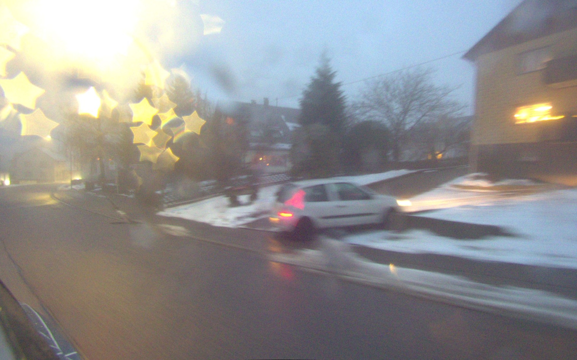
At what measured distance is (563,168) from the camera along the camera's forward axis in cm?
1521

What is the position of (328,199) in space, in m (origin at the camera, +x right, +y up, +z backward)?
(1.10, -0.51, -7.40)

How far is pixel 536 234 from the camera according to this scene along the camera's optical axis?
530 cm

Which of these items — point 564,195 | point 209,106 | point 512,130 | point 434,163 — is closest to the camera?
point 209,106

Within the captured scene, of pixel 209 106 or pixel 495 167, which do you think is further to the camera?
pixel 495 167

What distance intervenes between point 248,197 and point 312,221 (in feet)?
23.4

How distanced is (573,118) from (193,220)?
56.3ft

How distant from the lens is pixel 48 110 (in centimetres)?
229

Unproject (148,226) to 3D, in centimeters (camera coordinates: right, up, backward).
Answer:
(-462, -157, -1021)

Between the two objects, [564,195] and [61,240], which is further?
[61,240]

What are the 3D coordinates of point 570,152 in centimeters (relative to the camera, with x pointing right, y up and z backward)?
(1429, 129, -1497)

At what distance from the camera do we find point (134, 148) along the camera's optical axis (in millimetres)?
30947

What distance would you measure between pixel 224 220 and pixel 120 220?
516 centimetres

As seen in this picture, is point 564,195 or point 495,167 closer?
point 564,195

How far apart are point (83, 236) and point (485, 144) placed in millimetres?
21149

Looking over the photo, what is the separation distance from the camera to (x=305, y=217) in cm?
725

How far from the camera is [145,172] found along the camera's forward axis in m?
23.1

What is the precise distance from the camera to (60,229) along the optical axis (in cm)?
991

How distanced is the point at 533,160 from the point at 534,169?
54 centimetres

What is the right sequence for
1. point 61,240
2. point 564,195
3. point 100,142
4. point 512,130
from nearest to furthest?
point 564,195 < point 61,240 < point 512,130 < point 100,142

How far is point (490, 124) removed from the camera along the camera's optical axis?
1822cm

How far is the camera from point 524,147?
16.7 meters

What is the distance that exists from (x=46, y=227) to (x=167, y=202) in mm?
4593
